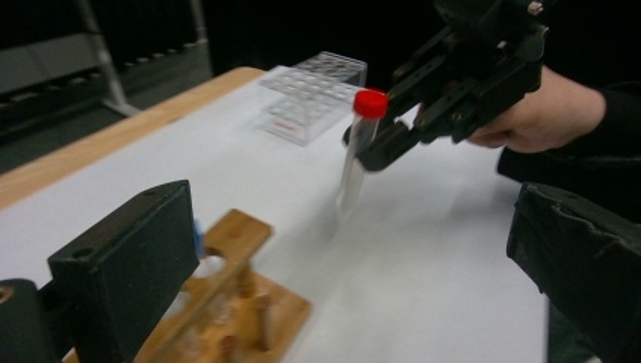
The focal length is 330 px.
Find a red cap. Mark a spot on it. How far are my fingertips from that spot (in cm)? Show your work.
Where the fingertips would meet: pixel (348, 203), depth ≈ 11.4 cm
Red cap: pixel (371, 100), depth ≈ 20.1 cm
Ahead = object depth − fingertip depth = 20.1 − 11.4 = 8.7 cm
Right of the fingertips ≈ 2.1 cm
Down from the fingertips ≈ -5.7 cm
Distance = √(ahead² + right² + down²) = √(8.7² + 2.1² + (-5.7)²) = 10.6 cm
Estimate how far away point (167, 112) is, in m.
0.544
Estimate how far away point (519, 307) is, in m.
0.278
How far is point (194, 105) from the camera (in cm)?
56.9
